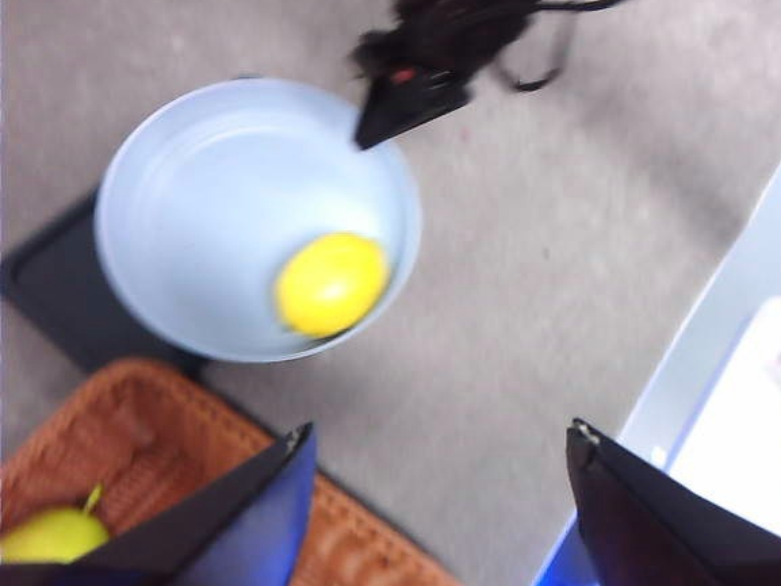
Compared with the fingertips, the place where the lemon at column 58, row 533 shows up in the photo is lower.
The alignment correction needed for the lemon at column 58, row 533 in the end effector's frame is 8.3 in left and 6.2 in down.
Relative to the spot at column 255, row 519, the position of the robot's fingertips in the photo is higher.
